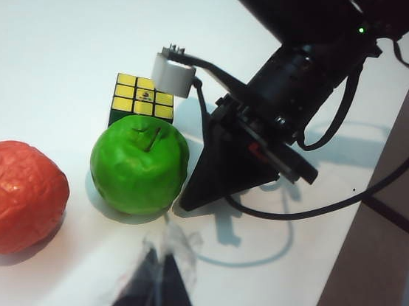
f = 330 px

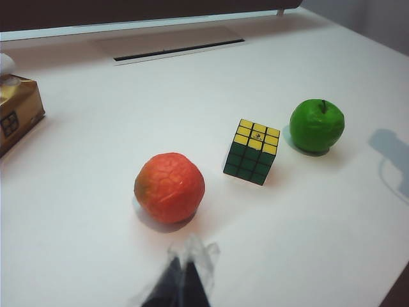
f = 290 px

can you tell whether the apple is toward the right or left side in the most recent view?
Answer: right
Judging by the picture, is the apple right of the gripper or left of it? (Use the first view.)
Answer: left
